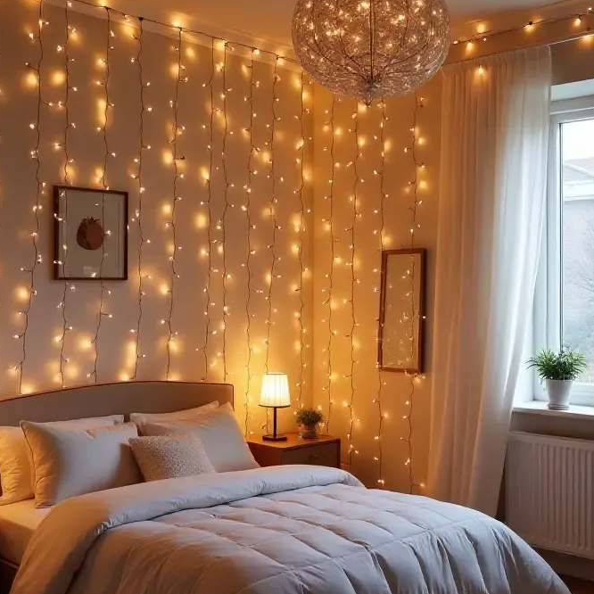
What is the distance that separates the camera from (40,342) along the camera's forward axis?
4405 mm

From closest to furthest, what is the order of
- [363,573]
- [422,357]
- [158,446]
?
[363,573], [158,446], [422,357]

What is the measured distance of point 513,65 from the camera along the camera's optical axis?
4594 mm

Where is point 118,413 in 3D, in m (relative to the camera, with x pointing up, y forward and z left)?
(-0.63, 4.59, 0.96)

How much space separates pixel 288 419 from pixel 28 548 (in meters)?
2.28

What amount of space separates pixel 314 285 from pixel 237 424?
50.3 inches

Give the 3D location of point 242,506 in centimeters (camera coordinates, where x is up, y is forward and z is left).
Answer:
(-90, 364, 24)

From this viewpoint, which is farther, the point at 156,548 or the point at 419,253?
the point at 419,253

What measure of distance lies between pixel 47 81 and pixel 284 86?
1.64 m

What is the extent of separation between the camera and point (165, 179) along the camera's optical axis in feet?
16.2

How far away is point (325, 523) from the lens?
10.9ft

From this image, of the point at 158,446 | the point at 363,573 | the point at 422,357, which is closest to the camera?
the point at 363,573

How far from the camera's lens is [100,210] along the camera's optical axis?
15.2 feet

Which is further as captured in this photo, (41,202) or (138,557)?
(41,202)

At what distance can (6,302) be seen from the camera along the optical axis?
4288 mm

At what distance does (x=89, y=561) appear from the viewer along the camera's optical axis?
3.24 m

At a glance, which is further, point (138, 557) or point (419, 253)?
point (419, 253)

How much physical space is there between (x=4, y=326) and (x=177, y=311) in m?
1.05

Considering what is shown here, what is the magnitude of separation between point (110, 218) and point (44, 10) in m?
1.08

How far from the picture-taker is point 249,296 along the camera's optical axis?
5354mm

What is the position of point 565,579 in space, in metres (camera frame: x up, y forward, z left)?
(-1.49, 4.40, -1.41)

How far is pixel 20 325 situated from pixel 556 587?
285 cm

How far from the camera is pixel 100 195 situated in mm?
4632
